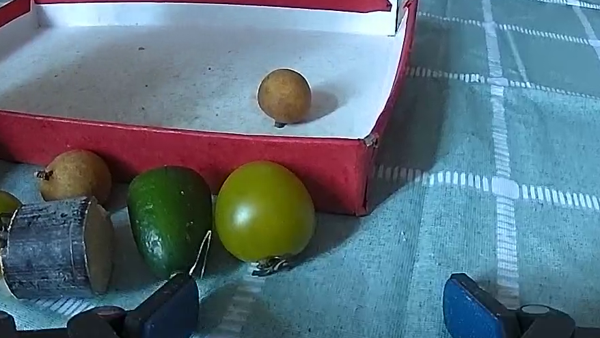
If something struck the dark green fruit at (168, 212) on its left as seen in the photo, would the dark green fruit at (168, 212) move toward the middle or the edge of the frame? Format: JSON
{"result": "the middle"}

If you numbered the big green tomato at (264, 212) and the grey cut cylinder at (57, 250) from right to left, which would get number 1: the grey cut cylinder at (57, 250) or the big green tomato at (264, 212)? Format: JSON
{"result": "the big green tomato"}

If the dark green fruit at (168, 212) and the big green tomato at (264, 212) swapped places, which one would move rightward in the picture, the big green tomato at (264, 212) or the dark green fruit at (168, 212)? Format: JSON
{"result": "the dark green fruit"}

